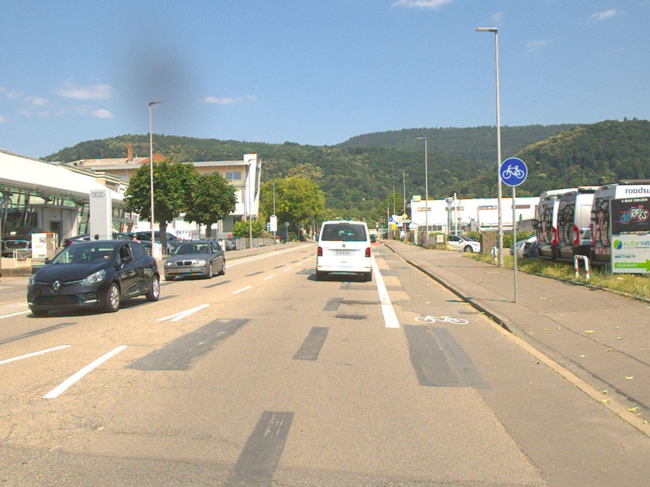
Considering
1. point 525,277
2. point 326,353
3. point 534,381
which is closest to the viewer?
point 534,381

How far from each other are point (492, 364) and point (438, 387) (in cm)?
185

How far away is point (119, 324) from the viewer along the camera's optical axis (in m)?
12.3

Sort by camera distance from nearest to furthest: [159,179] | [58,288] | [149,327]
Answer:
[149,327], [58,288], [159,179]

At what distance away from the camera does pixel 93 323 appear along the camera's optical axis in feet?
42.0

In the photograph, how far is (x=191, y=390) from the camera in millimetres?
7193

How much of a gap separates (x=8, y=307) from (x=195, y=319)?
7291 millimetres

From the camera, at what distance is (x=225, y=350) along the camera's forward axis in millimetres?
9826

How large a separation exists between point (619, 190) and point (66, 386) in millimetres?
16187

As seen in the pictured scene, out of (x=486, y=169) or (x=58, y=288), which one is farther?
(x=486, y=169)

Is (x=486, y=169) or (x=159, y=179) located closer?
(x=486, y=169)

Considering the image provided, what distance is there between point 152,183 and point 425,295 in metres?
26.6

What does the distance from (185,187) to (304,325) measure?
1444 inches

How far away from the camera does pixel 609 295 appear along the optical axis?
15.6 metres

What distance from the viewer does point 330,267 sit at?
23454 millimetres

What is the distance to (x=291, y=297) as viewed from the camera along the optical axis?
17843mm

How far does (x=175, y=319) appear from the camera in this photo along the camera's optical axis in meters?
13.1

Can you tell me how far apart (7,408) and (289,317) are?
770 centimetres

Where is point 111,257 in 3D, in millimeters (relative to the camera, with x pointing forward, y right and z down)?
(16762, -5040, 306)

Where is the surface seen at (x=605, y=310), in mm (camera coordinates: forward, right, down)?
(13685, 5224, 1193)

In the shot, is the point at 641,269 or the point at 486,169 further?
the point at 641,269

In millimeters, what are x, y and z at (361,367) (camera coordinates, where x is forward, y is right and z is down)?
(8790, 435, 1439)

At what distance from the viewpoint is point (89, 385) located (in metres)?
7.40
